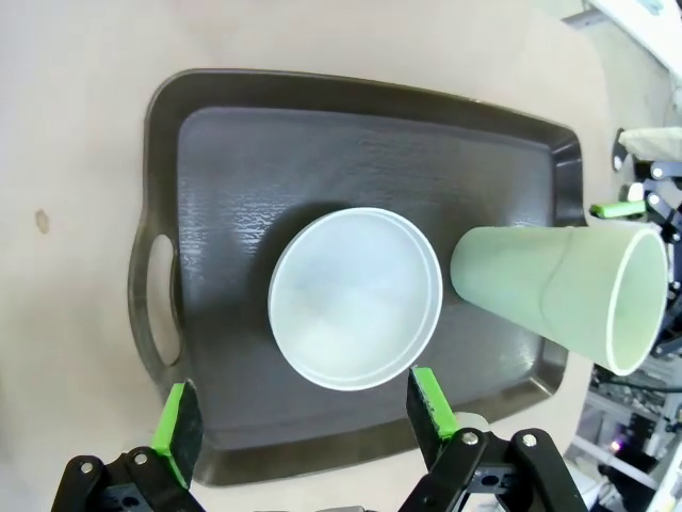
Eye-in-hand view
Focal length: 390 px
the surface at [572, 28] distance to camera (cm): 34.5
the surface at [443, 185] depth (cm): 30.2
the surface at [51, 365] z distance from camera (cm): 22.2
shallower of the surface at [470, 225] and the surface at [178, 209]: surface at [178, 209]
